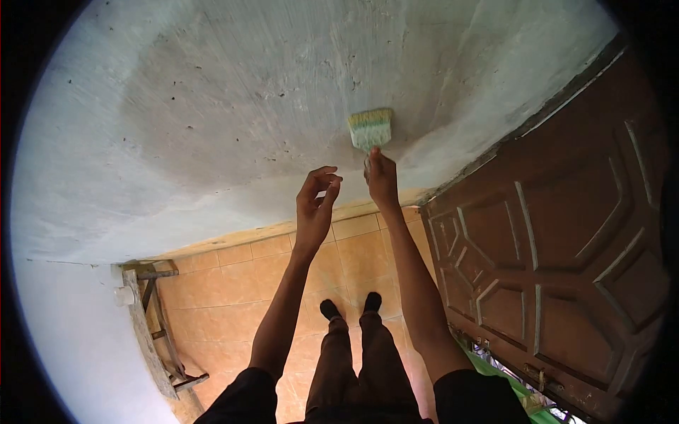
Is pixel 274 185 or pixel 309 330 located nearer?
pixel 274 185

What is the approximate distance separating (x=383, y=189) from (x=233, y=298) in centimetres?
149.5

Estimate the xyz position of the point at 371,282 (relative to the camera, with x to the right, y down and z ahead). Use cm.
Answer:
(17.2, 39.4, 132.6)

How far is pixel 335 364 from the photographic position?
0.722m

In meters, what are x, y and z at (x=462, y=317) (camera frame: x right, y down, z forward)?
(0.667, 0.551, 1.008)

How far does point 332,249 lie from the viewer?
1.421m

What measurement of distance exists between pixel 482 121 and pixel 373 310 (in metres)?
1.226

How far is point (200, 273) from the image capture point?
144.3cm

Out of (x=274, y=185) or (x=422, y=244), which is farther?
(x=422, y=244)

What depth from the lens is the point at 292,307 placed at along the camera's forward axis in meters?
0.358

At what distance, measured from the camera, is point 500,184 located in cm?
56.9

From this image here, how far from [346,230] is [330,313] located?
0.562m

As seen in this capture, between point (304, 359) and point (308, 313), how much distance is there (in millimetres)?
380

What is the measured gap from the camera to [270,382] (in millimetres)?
315

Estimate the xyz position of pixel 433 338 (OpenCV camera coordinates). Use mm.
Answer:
(153, 203, 310)

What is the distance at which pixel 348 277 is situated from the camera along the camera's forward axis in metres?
1.369

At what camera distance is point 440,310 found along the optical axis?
0.336 metres

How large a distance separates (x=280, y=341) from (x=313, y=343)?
3.841ft

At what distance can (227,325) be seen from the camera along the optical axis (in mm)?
1378

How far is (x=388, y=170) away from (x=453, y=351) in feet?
1.157
